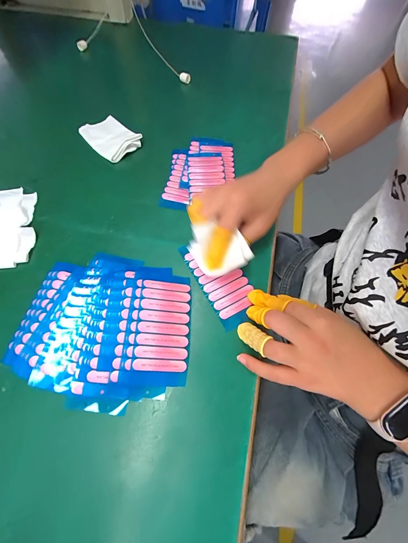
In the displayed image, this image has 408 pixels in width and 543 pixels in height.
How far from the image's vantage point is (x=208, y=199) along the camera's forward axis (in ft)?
0.876

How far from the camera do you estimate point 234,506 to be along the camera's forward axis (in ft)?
0.649

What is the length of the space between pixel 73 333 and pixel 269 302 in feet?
0.660

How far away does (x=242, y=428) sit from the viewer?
0.223 meters

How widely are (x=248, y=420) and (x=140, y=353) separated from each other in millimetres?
119

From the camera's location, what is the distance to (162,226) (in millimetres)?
316

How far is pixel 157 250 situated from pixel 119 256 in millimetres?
47

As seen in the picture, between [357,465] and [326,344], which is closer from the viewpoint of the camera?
[326,344]

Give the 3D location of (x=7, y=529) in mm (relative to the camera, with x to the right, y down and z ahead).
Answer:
(-158, 207, 190)

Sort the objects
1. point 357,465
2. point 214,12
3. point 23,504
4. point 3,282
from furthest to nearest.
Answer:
point 214,12 → point 357,465 → point 3,282 → point 23,504

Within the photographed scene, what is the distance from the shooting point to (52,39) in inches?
20.64

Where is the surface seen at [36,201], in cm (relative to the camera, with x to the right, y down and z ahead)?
(-23.1, -9.7, 32.3)

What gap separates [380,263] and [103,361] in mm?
280

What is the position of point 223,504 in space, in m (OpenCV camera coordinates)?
(0.015, 0.192, 0.199)

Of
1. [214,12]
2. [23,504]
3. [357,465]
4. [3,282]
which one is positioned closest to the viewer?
[23,504]

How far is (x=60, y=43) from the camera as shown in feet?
1.711

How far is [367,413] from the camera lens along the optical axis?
0.703ft

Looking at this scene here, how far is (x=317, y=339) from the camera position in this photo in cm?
21.2

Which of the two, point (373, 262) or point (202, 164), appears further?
point (202, 164)

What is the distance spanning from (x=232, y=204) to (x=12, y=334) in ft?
0.872

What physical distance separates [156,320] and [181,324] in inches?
1.05

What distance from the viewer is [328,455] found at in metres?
0.323

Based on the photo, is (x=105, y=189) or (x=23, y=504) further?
(x=105, y=189)
